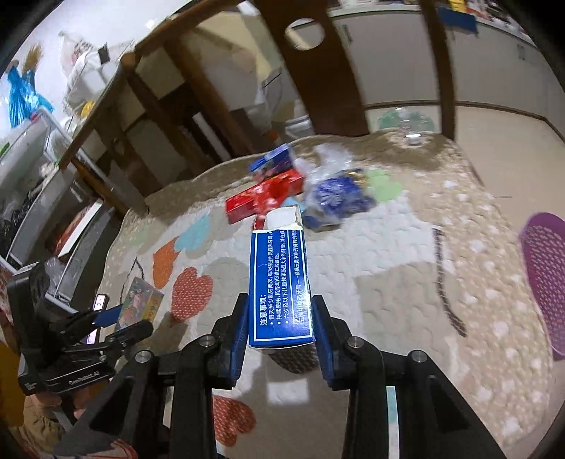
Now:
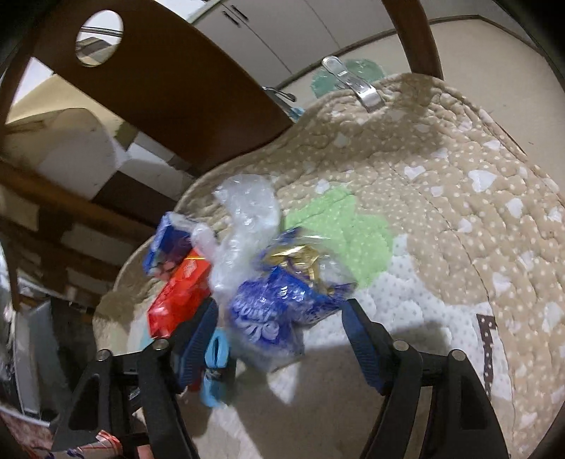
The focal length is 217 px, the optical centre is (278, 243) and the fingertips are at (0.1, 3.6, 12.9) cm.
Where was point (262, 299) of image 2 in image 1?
[339, 184]
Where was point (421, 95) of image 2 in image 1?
[438, 146]
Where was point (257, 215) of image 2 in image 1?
[339, 163]
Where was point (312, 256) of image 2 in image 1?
[364, 180]
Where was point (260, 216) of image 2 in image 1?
[341, 164]
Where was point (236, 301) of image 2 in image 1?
[323, 184]
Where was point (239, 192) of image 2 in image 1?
[333, 150]
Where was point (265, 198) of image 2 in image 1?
[345, 159]
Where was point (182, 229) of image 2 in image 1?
[290, 155]
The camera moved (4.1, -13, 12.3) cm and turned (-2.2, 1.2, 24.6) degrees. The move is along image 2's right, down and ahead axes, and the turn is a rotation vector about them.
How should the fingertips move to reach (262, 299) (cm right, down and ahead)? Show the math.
Same point in image 1: (339, 184)
Lens distortion: too large to triangulate
Depth ≈ 11.1 cm
Right of the camera = (x - centre x) * depth / focal length = (262 - 278) * 11.1 / 217 = -0.8 cm
Down from the camera = (y - centre y) * depth / focal length = (299 - 243) * 11.1 / 217 = 2.9 cm
From the fingertips = (right, down, depth) - fingertips = (-0.8, 2.9, 11.1) - (0.1, 3.6, 12.9) = (-0.9, -0.7, -1.8) cm
Between the fingers? maybe
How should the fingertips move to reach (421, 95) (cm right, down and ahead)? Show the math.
Same point in image 1: (438, 146)
Lens distortion: too large to triangulate
Depth ≈ 11.9 cm
Right of the camera ≈ 11.9 cm
Down from the camera ≈ -12.3 cm
From the fingertips = (right, down, depth) - fingertips = (11.9, -12.3, 11.9) - (0.1, 3.6, 12.9) = (11.8, -15.9, -1.0) cm
Between the fingers? no
